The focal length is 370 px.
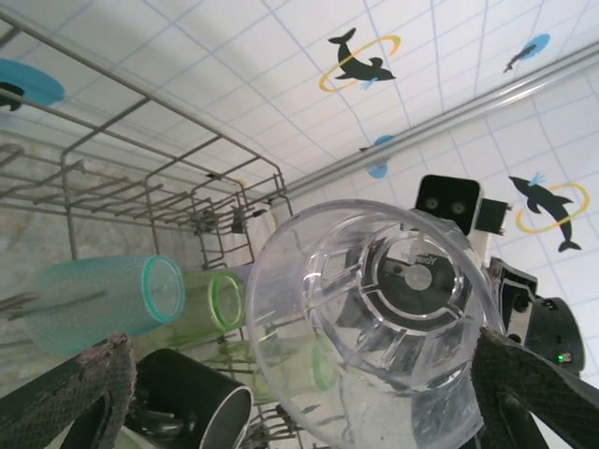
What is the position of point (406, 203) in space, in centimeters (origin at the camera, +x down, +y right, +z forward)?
(-5.3, 24.9, 84.5)

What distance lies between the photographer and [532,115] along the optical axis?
2.477 ft

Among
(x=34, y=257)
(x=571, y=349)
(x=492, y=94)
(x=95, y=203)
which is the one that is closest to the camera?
(x=571, y=349)

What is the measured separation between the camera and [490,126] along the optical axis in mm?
784

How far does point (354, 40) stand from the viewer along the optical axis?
0.476 m

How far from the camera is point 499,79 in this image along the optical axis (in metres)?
0.720

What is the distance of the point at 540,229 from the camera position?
2.422 feet

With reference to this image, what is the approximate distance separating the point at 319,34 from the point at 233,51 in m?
0.107

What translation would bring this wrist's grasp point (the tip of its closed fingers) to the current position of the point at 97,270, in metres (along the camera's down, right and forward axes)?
(0.000, -0.152, 0.178)

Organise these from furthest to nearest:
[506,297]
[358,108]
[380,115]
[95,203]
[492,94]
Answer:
[492,94] > [380,115] > [358,108] > [95,203] > [506,297]

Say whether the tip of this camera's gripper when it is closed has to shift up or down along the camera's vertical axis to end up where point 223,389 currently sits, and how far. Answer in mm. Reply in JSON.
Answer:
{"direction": "down", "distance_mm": 111}

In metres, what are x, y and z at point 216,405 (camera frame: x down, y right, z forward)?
(0.150, -0.069, 0.305)

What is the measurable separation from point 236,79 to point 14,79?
0.778 feet

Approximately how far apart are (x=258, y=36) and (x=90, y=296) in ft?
1.067

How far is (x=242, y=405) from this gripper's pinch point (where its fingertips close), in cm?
29.5

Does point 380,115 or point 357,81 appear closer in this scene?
point 357,81

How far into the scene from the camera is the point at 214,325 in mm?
359

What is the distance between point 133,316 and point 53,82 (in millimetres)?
283

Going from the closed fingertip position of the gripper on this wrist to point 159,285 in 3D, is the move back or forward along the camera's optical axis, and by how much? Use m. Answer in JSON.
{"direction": "forward", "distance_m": 0.192}

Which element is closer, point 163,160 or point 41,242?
point 41,242

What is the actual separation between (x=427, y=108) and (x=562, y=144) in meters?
0.281

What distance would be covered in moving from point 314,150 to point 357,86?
20.7 cm

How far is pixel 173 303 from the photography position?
29.8 centimetres

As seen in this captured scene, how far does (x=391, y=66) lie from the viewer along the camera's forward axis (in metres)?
0.564

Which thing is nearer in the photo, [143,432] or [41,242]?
[143,432]

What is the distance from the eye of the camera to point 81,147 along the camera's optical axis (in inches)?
18.11

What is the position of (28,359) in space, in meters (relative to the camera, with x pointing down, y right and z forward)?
(0.115, -0.232, 0.312)
